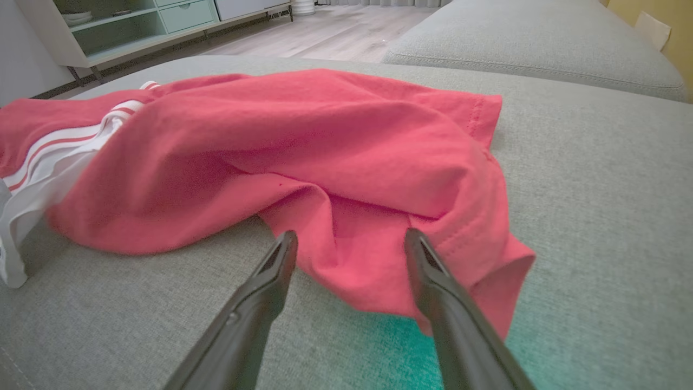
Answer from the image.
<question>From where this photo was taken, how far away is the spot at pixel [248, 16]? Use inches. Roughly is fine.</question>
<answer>The picture puts the spot at pixel [248, 16] at a depth of 87 inches.</answer>
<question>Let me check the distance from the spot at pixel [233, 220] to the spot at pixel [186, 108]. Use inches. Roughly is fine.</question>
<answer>The spot at pixel [233, 220] and the spot at pixel [186, 108] sit about 2 inches from each other.</answer>
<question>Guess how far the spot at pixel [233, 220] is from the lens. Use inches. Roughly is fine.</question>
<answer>The picture puts the spot at pixel [233, 220] at a depth of 6 inches.</answer>
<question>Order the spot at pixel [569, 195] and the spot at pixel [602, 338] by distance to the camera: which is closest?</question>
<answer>Looking at the spot at pixel [569, 195] and the spot at pixel [602, 338], the camera sits closer to the spot at pixel [602, 338].</answer>
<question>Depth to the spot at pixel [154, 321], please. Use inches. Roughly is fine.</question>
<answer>From the viewpoint of this photo, the spot at pixel [154, 321] is 5 inches away.</answer>
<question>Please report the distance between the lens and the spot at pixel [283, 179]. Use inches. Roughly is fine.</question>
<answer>From the look of it, the spot at pixel [283, 179] is 5 inches from the camera.</answer>
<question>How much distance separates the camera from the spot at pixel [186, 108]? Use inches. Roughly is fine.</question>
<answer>From the look of it, the spot at pixel [186, 108] is 5 inches from the camera.</answer>
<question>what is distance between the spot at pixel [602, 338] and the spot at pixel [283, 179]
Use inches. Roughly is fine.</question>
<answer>As the crow flies, the spot at pixel [602, 338] to the spot at pixel [283, 179] is 6 inches.</answer>
